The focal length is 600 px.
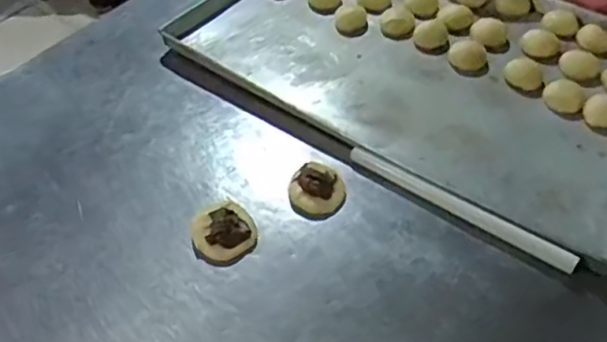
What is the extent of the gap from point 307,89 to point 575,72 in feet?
1.243

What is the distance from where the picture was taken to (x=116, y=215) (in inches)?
29.16

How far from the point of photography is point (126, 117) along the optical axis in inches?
32.94

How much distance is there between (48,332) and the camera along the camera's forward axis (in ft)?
2.092

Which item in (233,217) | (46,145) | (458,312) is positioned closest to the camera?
(458,312)

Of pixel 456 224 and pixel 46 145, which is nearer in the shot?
pixel 456 224

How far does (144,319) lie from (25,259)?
6.87 inches

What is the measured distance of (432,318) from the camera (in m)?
0.628

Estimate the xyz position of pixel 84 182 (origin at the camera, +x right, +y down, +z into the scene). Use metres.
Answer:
(-0.281, 0.015, 0.775)

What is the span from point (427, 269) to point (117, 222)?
372mm

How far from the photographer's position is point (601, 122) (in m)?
0.813

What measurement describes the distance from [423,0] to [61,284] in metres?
0.686

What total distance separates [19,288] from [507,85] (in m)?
0.692

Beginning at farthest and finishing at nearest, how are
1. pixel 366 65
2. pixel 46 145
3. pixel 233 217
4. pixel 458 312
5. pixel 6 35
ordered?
pixel 6 35 → pixel 366 65 → pixel 46 145 → pixel 233 217 → pixel 458 312

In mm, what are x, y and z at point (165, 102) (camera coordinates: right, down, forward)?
(-197, -98, 867)

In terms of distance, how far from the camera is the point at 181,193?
756mm

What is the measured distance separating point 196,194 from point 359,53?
0.346m

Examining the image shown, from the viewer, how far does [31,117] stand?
850 millimetres

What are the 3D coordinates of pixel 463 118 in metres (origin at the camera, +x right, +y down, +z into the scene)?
(0.219, -0.072, 0.829)

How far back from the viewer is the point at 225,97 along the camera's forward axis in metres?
0.879

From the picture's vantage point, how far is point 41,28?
241.5 centimetres

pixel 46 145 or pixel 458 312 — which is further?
pixel 46 145
